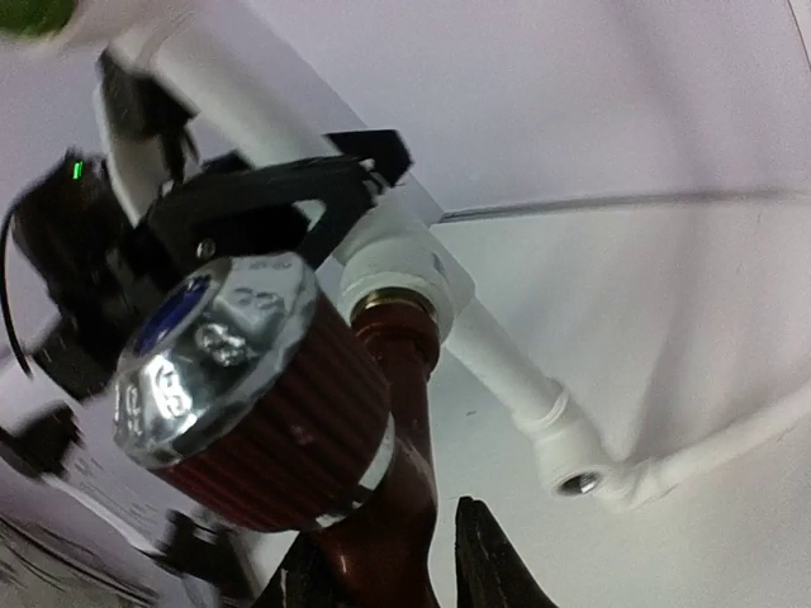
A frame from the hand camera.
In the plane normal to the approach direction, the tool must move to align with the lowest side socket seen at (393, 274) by 0.3 cm to the left and 3.6 cm up.
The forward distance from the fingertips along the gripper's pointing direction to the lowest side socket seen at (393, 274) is 6.5 cm.
